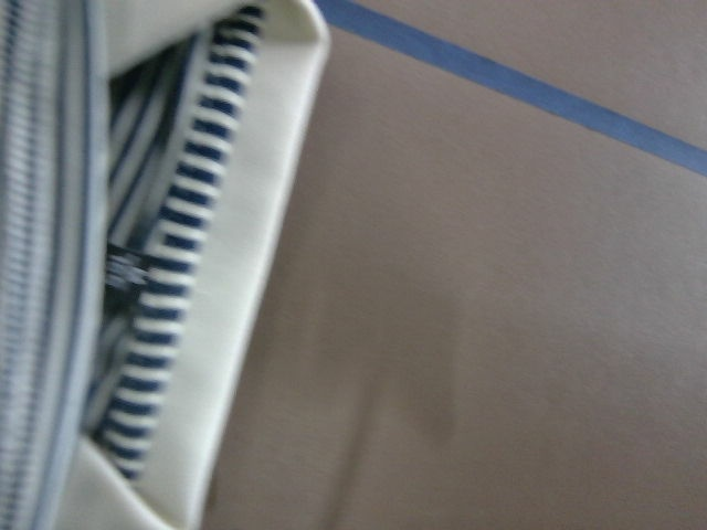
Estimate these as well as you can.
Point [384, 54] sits 17.2 centimetres from the camera.
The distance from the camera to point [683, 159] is 21.3 centimetres.
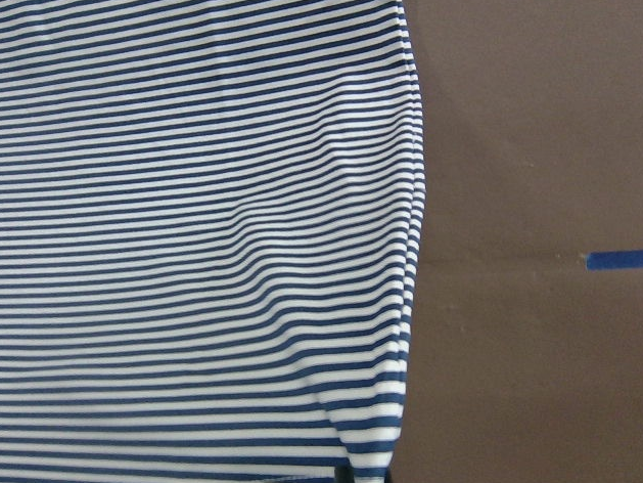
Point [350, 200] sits 24.4 centimetres from the camera.
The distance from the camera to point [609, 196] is 25.5 centimetres.
